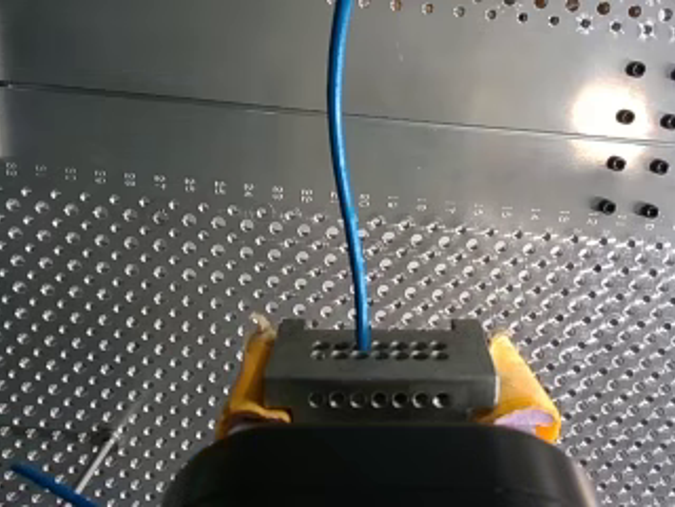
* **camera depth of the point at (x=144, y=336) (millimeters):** 477
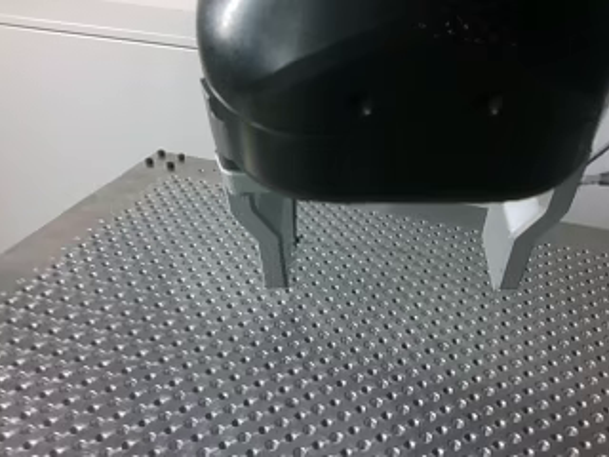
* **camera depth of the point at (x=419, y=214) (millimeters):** 688
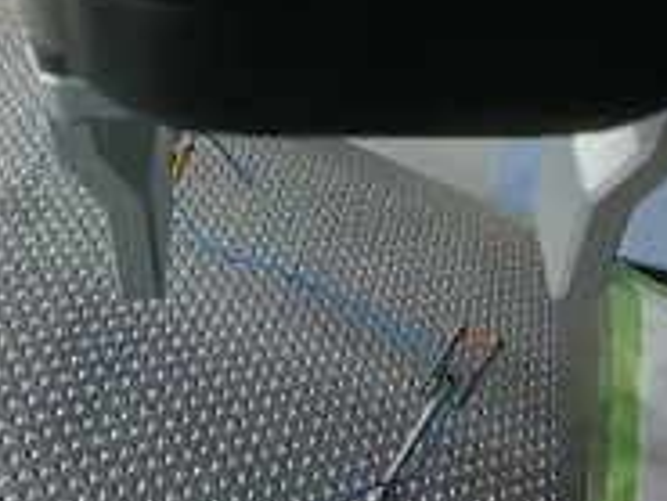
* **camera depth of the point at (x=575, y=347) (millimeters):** 1017
